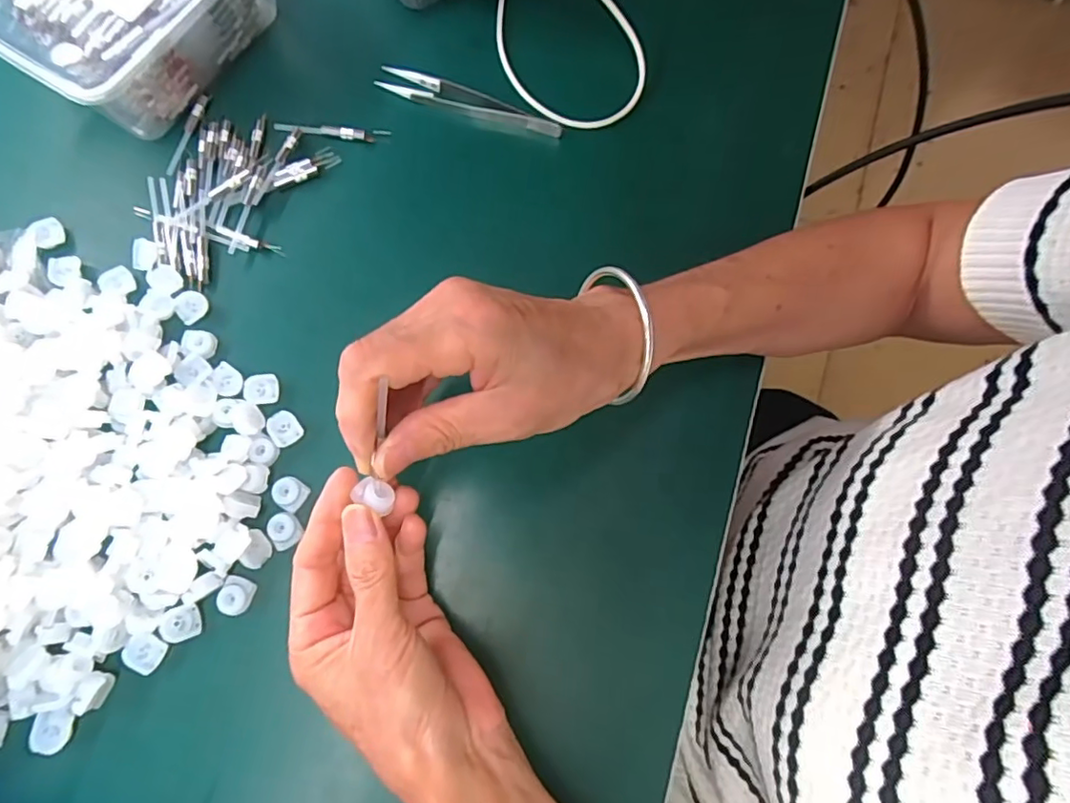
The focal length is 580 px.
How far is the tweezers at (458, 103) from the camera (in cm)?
37.6
